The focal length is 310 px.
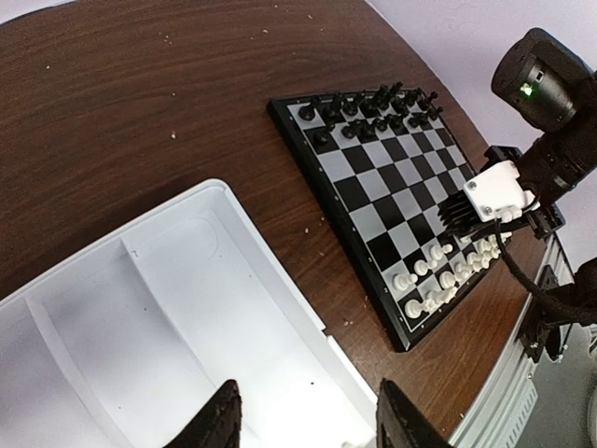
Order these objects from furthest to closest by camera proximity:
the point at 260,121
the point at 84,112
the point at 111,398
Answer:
the point at 260,121 > the point at 84,112 > the point at 111,398

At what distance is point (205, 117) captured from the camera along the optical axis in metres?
0.282

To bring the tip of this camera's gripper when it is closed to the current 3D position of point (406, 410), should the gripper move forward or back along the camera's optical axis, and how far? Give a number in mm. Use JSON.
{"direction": "back", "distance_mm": 21}

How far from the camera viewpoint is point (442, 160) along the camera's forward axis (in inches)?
15.46

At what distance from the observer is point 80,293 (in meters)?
0.185

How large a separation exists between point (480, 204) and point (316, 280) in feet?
0.505

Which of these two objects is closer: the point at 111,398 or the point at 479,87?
the point at 111,398

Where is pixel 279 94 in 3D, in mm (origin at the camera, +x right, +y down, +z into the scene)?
(-31, -157, 332)

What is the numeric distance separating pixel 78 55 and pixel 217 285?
0.296 metres

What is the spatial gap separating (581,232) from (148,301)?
0.739m

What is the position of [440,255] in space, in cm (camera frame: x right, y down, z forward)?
(14.4, 2.4, 31.6)

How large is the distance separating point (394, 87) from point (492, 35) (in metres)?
0.341

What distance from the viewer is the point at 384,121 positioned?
35.4 centimetres

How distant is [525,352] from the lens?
366mm

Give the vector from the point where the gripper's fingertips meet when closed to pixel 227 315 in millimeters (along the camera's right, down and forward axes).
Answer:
(-61, 9, 133)

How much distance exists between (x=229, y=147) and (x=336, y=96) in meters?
0.131

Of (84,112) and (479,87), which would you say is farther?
(479,87)

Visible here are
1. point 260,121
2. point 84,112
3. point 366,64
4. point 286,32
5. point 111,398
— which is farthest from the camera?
point 366,64

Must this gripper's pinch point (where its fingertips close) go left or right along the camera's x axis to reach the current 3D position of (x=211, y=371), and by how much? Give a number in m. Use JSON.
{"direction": "left", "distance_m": 0.071}

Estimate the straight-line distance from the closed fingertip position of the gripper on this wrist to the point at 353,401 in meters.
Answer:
0.171

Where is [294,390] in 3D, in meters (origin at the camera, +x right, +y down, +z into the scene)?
(-0.010, 0.123, 0.225)

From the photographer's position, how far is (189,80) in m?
0.289

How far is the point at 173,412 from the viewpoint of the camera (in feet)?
0.603

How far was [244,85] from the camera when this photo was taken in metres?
0.317

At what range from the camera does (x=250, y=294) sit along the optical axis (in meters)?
0.240

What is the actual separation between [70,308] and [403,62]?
59.0 centimetres

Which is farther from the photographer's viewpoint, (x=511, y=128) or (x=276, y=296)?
(x=511, y=128)
